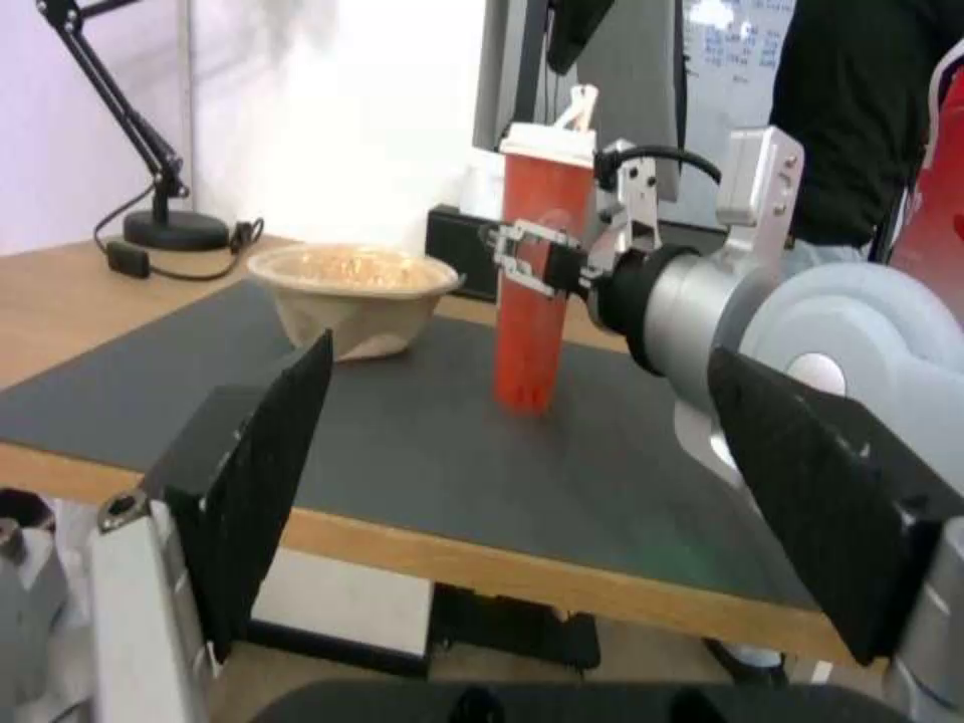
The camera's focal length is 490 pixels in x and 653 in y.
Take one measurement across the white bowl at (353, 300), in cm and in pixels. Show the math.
Real span ≈ 12.8 cm
Edges: (352, 359), (355, 245)
Span in pixels = √((355 - 352)² + (359 - 245)²) = 114 px
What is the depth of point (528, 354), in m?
0.44
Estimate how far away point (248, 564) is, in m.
0.09
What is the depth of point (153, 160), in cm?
76.2
